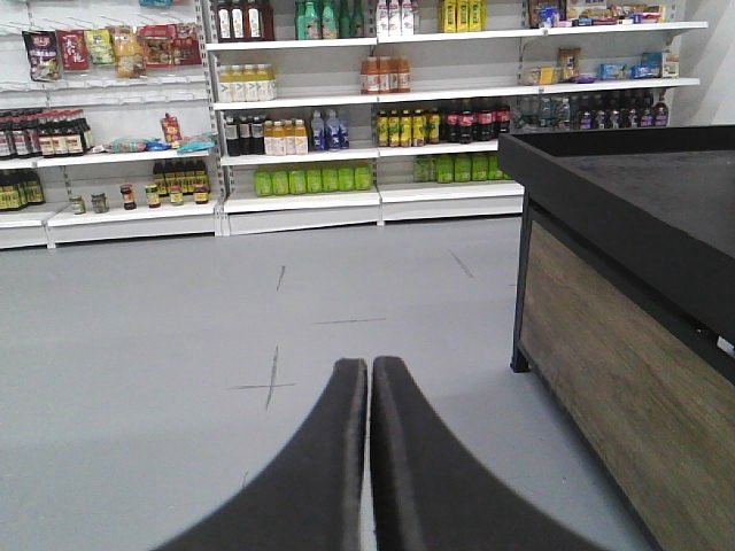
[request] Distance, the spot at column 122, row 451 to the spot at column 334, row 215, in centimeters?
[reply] 190.7 cm
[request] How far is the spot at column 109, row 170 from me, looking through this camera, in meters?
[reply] 3.332 m
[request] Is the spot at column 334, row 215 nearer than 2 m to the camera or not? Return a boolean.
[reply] false
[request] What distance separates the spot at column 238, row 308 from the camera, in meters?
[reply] 2.272 m
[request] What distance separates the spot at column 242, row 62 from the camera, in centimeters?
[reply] 320.3 cm
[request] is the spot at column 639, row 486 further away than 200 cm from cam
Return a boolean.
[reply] false
